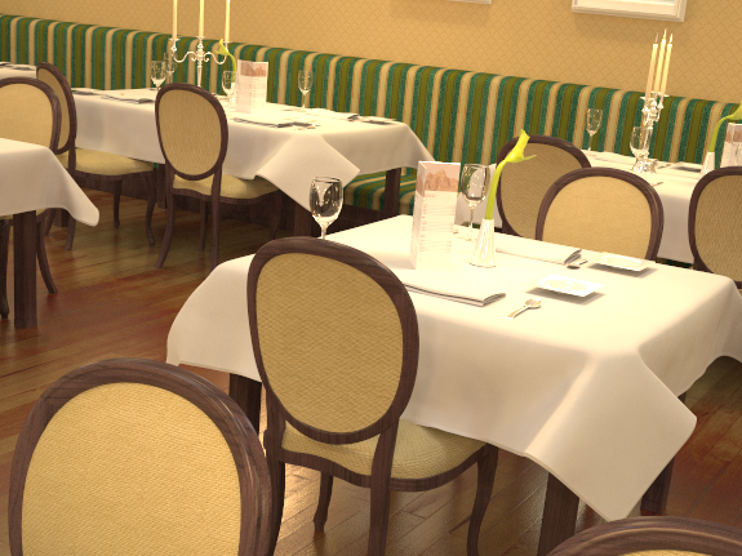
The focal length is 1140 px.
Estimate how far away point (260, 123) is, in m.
5.83
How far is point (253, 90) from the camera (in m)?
6.19
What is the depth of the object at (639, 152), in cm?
500.2
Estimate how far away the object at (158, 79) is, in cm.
622.0
